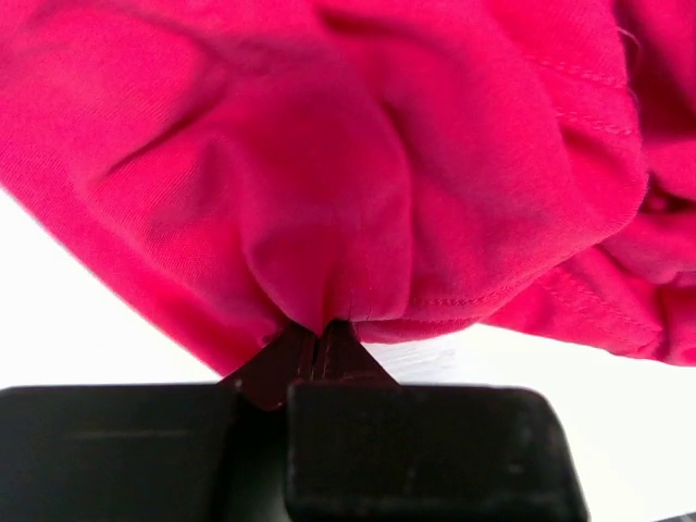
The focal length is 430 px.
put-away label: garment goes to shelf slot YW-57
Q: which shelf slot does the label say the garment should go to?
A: slot YW-57
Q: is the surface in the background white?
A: yes, it's white
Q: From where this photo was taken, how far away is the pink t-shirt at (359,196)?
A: 105 mm
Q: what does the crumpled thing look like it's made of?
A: it looks like soft knitted fabric, maybe cotton.
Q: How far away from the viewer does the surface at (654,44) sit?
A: 105 mm
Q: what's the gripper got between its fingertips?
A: a bit of bright pink-red fabric
